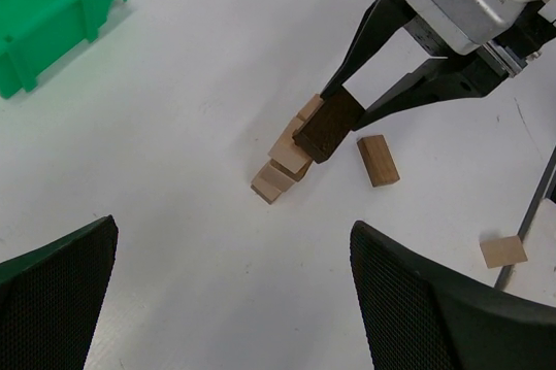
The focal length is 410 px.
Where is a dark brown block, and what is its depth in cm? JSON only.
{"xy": [321, 135], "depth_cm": 30.1}
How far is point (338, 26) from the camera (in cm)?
55.3
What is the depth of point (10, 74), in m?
0.382
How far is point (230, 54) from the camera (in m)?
0.492
